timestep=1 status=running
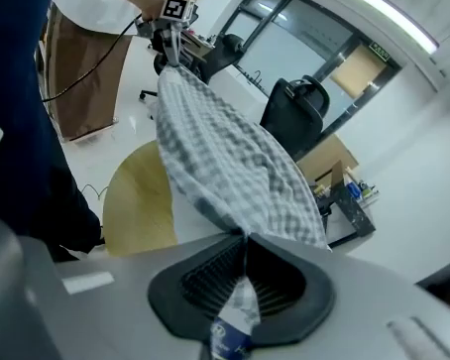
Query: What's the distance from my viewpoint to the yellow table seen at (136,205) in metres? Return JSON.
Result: {"value_m": 0.33}
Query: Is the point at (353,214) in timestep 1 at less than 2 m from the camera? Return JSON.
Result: {"value": true}
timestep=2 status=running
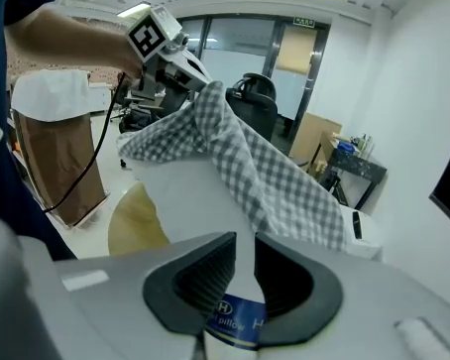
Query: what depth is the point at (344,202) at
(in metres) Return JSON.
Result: {"value_m": 1.17}
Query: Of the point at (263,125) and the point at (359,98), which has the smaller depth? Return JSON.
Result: {"value": "point at (263,125)"}
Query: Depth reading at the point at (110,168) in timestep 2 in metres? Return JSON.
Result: {"value_m": 1.64}
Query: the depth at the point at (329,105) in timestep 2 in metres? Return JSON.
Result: {"value_m": 1.76}
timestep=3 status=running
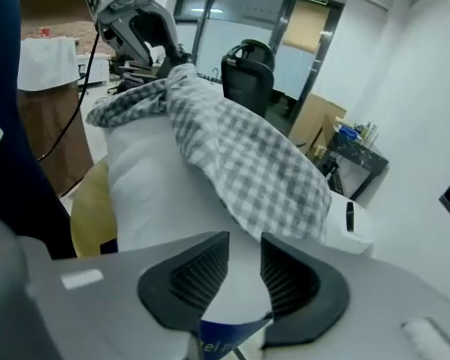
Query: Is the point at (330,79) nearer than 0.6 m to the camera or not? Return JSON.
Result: {"value": false}
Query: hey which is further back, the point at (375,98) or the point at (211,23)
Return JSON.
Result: {"value": "point at (211,23)"}
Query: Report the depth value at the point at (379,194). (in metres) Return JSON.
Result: {"value_m": 0.75}
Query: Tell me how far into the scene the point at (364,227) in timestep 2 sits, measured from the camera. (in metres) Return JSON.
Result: {"value_m": 0.71}
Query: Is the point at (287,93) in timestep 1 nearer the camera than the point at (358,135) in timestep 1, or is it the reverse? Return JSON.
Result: {"value": "point at (287,93) in timestep 1"}
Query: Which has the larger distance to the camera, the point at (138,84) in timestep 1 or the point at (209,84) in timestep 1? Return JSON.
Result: {"value": "point at (209,84) in timestep 1"}
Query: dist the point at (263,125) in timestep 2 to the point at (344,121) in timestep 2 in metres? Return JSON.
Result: {"value_m": 1.89}
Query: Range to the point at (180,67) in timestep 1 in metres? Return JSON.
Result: {"value_m": 0.35}
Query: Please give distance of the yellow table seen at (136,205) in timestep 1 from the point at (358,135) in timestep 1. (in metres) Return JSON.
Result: {"value_m": 2.61}
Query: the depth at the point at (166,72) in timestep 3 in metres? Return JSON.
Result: {"value_m": 1.40}
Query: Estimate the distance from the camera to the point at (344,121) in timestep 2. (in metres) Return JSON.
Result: {"value_m": 1.68}
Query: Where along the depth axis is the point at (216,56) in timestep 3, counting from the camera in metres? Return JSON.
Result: {"value_m": 2.45}
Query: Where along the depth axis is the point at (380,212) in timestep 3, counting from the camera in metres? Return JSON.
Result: {"value_m": 0.68}
